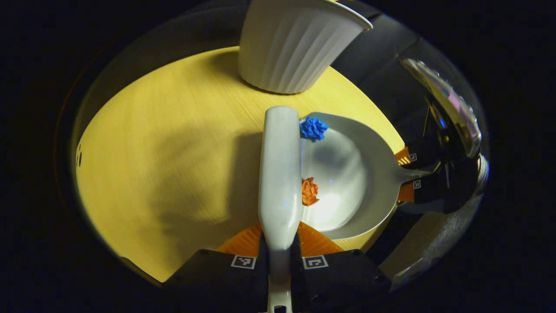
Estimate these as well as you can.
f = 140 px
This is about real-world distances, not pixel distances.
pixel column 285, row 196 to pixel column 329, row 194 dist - 13cm
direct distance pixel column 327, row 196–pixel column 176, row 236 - 24cm
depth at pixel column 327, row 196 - 20cm
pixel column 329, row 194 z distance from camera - 20cm
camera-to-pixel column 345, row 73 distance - 55cm
